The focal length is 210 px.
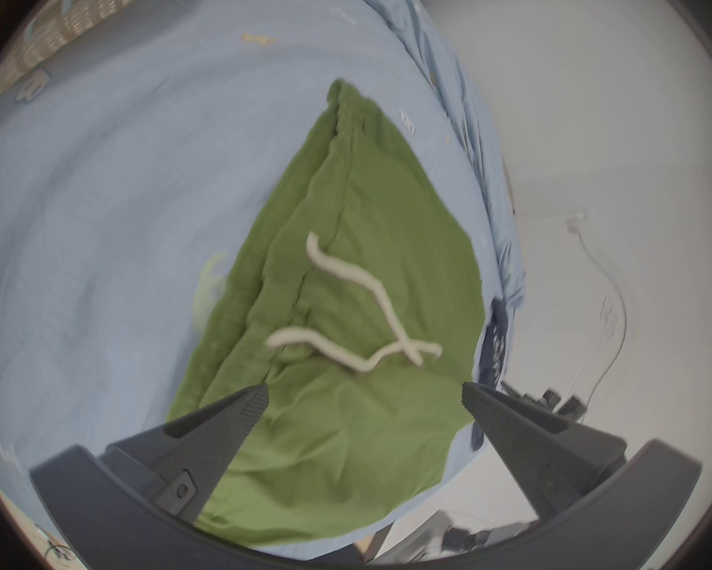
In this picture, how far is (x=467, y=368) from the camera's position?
40.0cm

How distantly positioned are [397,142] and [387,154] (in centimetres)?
2.0

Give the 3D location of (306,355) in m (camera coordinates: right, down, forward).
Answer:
(-0.034, 0.049, 0.140)

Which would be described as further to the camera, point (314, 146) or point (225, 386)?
point (314, 146)

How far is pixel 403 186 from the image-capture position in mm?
226

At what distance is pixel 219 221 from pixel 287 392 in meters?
0.114

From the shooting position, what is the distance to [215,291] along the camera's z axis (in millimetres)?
111

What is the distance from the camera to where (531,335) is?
0.905m

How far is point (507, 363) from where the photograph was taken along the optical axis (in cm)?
92.7

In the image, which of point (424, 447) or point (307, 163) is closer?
point (307, 163)

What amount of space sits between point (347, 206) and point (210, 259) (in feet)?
0.316

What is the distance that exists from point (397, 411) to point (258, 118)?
0.915 ft

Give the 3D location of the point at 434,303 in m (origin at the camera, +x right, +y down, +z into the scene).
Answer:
(0.106, 0.025, 0.274)

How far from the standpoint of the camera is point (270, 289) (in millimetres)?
113

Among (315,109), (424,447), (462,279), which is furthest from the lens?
(462,279)

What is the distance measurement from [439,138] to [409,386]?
459mm

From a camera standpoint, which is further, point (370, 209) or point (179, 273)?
point (370, 209)

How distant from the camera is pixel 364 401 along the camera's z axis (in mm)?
151

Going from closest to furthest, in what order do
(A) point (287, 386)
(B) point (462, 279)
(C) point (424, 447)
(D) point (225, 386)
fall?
(D) point (225, 386) → (A) point (287, 386) → (C) point (424, 447) → (B) point (462, 279)

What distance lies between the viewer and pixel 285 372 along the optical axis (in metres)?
0.124

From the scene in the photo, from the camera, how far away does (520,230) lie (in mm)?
1235

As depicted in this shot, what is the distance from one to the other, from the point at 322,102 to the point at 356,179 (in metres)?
0.101

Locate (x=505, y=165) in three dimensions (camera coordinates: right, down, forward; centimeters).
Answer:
(122.6, -98.0, 132.8)
